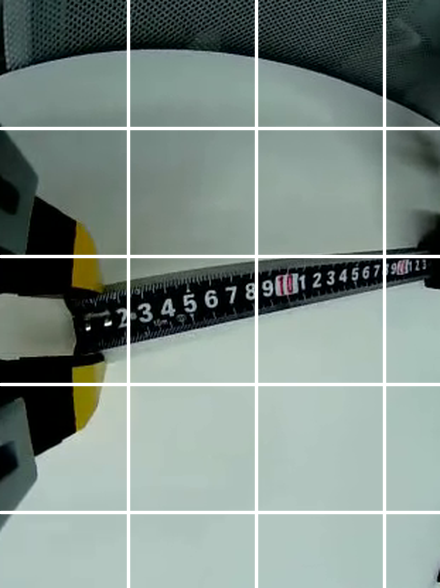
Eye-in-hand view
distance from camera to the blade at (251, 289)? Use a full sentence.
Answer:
The estimated depth of the blade at (251, 289) from the camera is 13.7 centimeters.
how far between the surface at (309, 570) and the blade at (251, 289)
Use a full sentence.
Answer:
A straight line from the surface at (309, 570) to the blade at (251, 289) would be 22.1 centimeters long.
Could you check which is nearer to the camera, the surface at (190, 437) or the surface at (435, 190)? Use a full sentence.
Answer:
The nearer to the camera, of the surface at (190, 437) and the surface at (435, 190), is the surface at (190, 437).
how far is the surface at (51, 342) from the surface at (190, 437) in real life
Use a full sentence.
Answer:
The vector from the surface at (190, 437) to the surface at (51, 342) has a length of 8.2 centimeters.
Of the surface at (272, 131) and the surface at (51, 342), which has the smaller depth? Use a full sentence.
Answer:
The surface at (272, 131) and the surface at (51, 342) differ in depth, and the closer of them is the surface at (51, 342).
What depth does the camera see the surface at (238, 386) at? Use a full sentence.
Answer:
Seen from the camera, the surface at (238, 386) lies at a depth of 14.8 centimeters.
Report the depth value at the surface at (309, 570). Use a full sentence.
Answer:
The distance from the camera to the surface at (309, 570) is 15.0 centimeters.
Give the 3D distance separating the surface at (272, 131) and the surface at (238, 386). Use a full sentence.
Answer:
The vector from the surface at (272, 131) to the surface at (238, 386) has a length of 15.3 centimeters.
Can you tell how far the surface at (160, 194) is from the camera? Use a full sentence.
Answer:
Seen from the camera, the surface at (160, 194) lies at a depth of 14.5 centimeters.
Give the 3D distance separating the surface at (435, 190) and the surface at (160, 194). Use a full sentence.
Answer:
The distance from the surface at (435, 190) to the surface at (160, 194) is 25.1 centimeters.
